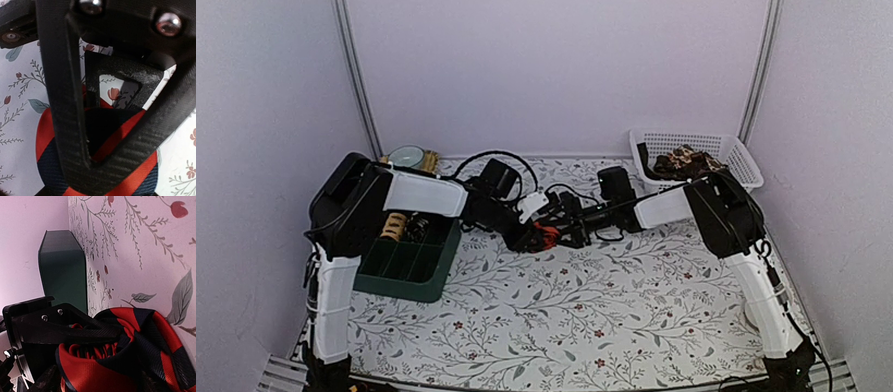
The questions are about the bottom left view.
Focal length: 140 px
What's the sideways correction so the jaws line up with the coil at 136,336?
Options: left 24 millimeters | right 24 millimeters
right 24 millimeters
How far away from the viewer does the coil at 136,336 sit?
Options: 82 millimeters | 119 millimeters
82 millimeters
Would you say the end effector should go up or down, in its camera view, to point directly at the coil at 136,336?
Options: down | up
up
